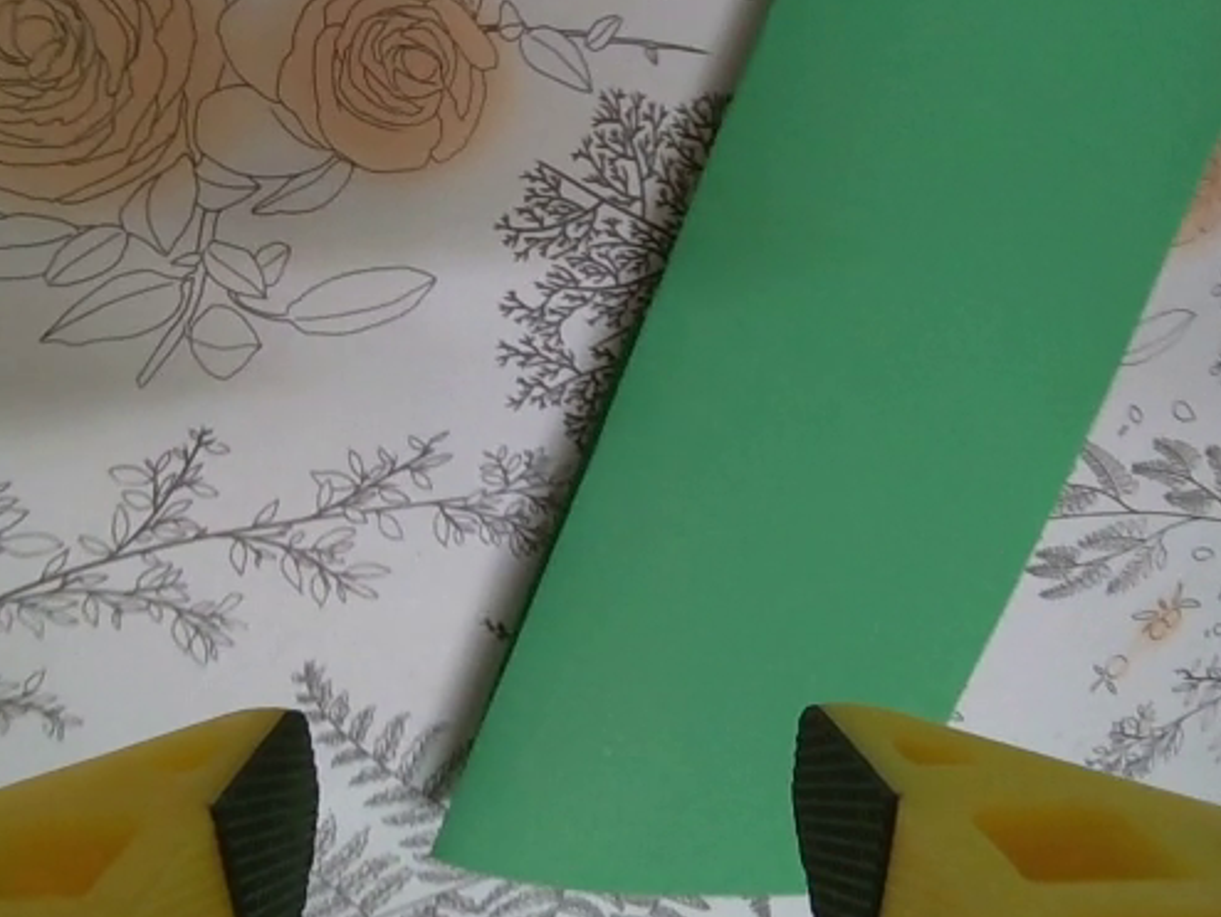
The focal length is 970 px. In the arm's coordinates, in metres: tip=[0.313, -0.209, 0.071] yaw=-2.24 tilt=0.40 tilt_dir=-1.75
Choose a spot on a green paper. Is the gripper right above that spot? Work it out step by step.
Green paper: at (1026, 1)
Going straight down, the gripper lands at: (420, 535)
Offset right in the image ≈ 0.102 m
Offset up in the image ≈ 0.077 m
Image right, in the arm's axes = (cos(yaw), sin(yaw)) = (cos(-2.24), sin(-2.24)) = (-0.620, -0.784)
Image up, in the arm's axes = (-sin(yaw), cos(yaw)) = (0.784, -0.620)
Move = offset right × image right + offset up × image up = 0.102 × (-0.620, -0.784) + 0.077 × (0.784, -0.620) = (-0.003, -0.128) m
Goal = tip + move = (0.313, -0.209) + (-0.003, -0.128) = (0.310, -0.337) m
Distance to move = √((-0.003)² + (-0.128)²) = 0.128 m
Lined up (within 0.02 m)? 0.128 ≥ 0.02, so no
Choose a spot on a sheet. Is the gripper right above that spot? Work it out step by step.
Sheet: at (389, 668)
Going straight down, the gripper lands at: (420, 535)
Offset right in the image ≈ -0.005 m
Offset up in the image ≈ -0.022 m
Image right, in the arm's axes = (cos(yaw), sin(yaw)) = (cos(-2.24), sin(-2.24)) = (-0.620, -0.784)
Image up, in the arm's axes = (-sin(yaw), cos(yaw)) = (0.784, -0.620)
Move = offset right × image right + offset up × image up = -0.005 × (-0.620, -0.784) + (-0.022) × (0.784, -0.620) = (-0.014, 0.018) m
Goal = tip + move = (0.313, -0.209) + (-0.014, 0.018) = (0.299, -0.191) m
Distance to move = √((-0.014)² + 0.018²) = 0.023 m
Lined up (within 0.02 m)? 0.023 ≥ 0.02, so no
